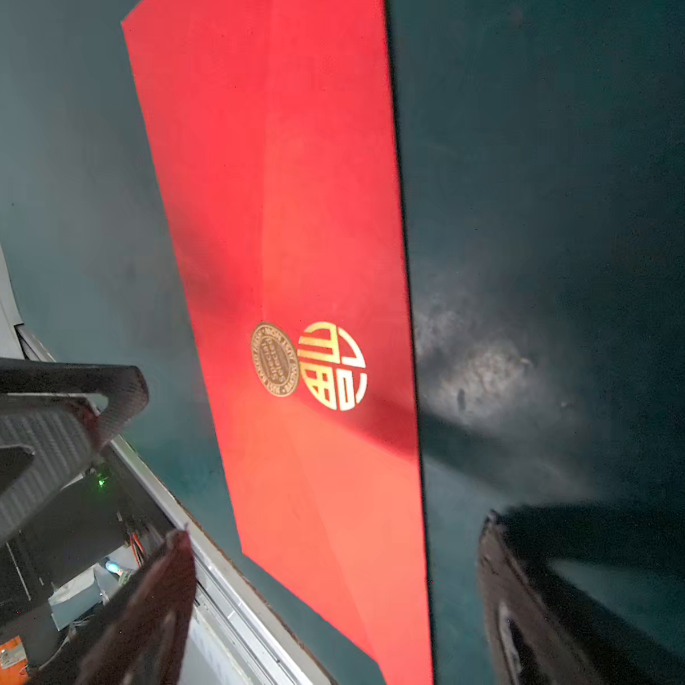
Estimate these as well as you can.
sideways + vertical offset from gripper axis to the gold emblem at 332,365
Tell me briefly. Move 0.0 centimetres right and 3.0 centimetres up.
Going 2 centimetres along the direction the fingers point: short of the gold emblem at 332,365 still? yes
